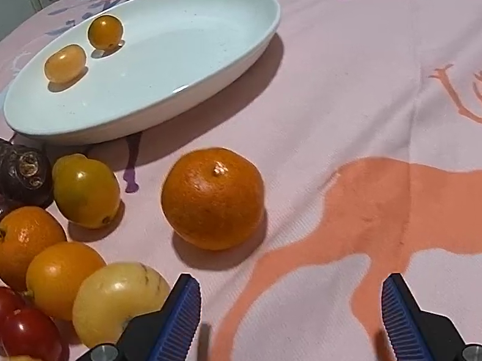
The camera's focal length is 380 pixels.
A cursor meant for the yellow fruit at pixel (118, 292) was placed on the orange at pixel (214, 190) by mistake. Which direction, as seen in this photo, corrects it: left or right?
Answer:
Left
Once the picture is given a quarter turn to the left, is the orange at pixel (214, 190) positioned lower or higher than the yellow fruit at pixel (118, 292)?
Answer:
Higher
